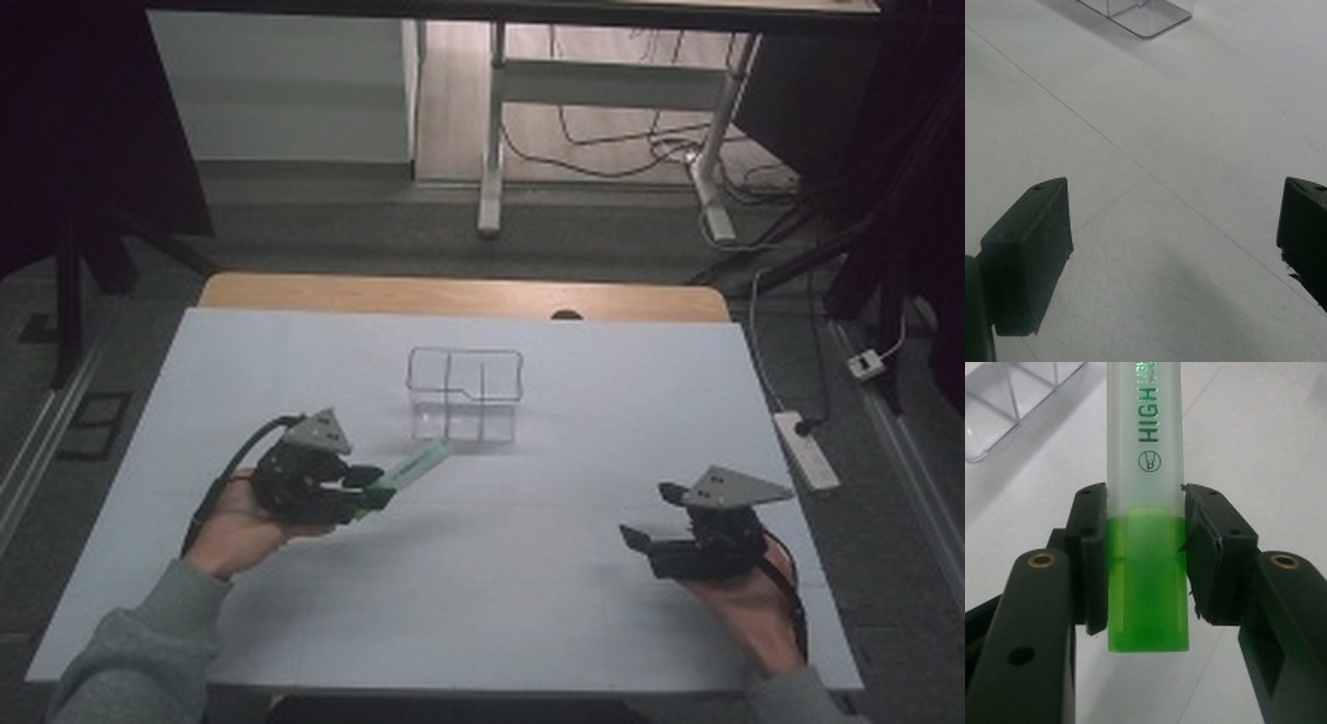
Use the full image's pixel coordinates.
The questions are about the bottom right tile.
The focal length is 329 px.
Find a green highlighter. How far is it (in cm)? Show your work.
Position in the image: (1146, 475)
Edge pixels: (1107, 508), (1183, 505)
Apparent size = √((1183 - 1107)² + (508 - 505)²) = 76 px
Actual size ≈ 2.2 cm
Depth = focal length × actual size / apparent size = 329 × 2.2 / 76 = 9.5 cm
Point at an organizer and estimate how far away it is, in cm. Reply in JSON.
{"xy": [985, 408], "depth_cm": 18.9}
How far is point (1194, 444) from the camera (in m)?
0.23
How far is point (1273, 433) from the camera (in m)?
0.24
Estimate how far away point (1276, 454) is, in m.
0.24
